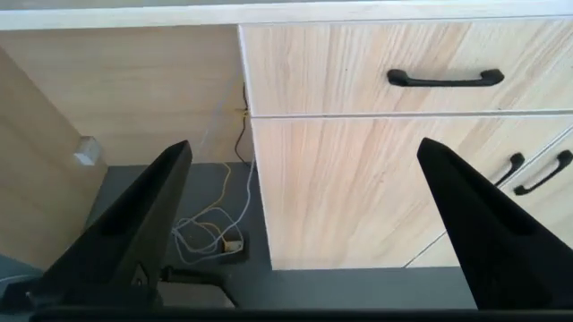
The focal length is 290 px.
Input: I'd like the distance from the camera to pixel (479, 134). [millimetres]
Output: ~470 millimetres
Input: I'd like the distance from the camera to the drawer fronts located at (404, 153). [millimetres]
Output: ~509 millimetres
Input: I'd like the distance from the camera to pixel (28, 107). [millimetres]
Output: ~926 millimetres
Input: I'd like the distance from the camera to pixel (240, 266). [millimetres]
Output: ~1060 millimetres
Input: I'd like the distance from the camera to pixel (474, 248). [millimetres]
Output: ~88 millimetres
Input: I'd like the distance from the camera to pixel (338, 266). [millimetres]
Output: ~1040 millimetres
